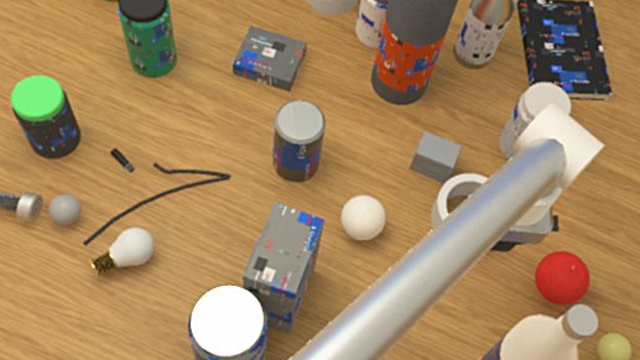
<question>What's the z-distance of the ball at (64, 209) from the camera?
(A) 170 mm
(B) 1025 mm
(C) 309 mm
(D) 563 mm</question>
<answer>(B) 1025 mm</answer>
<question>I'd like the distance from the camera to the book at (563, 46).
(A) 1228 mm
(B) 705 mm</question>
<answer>(A) 1228 mm</answer>
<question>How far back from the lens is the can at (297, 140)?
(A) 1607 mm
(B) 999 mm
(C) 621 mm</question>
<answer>(B) 999 mm</answer>
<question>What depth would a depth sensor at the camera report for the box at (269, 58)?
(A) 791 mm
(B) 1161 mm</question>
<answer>(B) 1161 mm</answer>
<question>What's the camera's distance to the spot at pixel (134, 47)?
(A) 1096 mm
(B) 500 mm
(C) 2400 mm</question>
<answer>(A) 1096 mm</answer>
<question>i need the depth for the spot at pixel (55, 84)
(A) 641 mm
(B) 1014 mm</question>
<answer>(B) 1014 mm</answer>
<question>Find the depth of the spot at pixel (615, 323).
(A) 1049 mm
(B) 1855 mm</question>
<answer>(A) 1049 mm</answer>
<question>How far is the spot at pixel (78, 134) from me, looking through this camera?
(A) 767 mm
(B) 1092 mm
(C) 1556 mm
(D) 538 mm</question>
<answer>(B) 1092 mm</answer>
